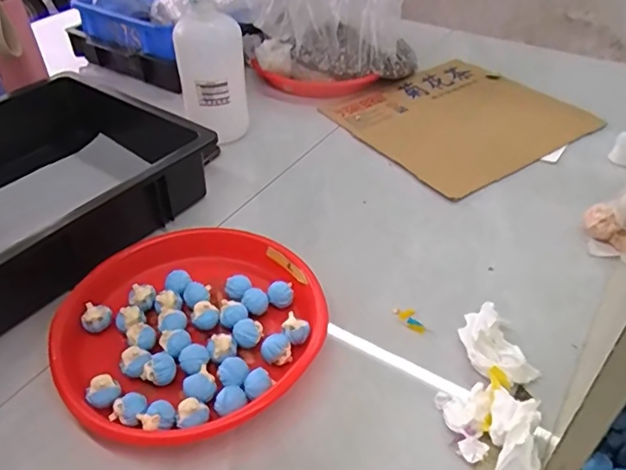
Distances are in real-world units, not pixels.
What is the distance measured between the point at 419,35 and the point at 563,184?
0.505m

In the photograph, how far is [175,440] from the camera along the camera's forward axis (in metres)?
0.427

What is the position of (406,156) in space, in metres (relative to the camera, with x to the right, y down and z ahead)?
(0.134, -0.112, 0.776)

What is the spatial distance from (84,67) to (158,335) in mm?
694

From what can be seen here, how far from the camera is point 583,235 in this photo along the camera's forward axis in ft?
2.119

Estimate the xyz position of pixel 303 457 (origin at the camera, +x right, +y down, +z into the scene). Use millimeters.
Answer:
(-7, 183, 448)

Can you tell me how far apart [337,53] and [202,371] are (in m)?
0.627

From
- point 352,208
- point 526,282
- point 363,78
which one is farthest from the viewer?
point 363,78

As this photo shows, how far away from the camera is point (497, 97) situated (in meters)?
0.907

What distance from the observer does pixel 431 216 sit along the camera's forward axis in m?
0.679

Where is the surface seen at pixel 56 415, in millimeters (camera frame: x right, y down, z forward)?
(-225, 158, 477)

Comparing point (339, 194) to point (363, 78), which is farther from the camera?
point (363, 78)

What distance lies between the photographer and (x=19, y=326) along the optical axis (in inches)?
21.59

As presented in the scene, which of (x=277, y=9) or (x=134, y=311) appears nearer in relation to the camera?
(x=134, y=311)

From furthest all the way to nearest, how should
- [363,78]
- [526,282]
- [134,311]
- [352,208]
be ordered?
1. [363,78]
2. [352,208]
3. [526,282]
4. [134,311]

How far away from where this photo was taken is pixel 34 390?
1.620ft

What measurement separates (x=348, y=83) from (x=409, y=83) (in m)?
0.109

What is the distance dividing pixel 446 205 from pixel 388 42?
0.378 meters

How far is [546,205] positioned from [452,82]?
1.101ft

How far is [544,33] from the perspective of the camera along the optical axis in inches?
77.84

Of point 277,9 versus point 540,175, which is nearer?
point 540,175

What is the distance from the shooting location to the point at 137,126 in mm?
786

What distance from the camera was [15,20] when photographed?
74.5 cm
